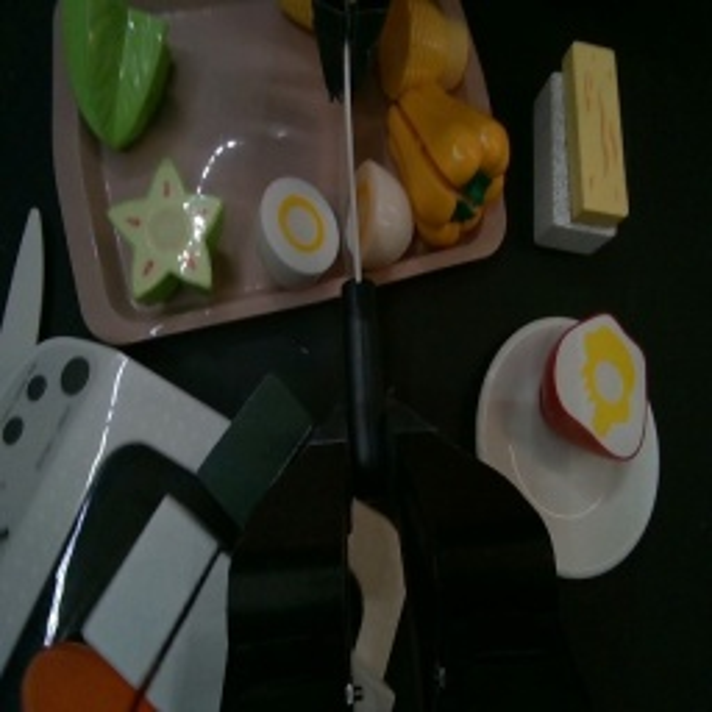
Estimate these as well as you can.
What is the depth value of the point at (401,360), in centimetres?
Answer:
20 cm.
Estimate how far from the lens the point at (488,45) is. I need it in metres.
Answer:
0.23 m.
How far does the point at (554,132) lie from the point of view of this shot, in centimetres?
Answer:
21 cm.
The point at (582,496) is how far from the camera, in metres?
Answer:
0.20 m.
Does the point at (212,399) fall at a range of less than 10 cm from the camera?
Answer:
Nope.
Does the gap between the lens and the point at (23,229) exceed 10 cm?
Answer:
Yep.
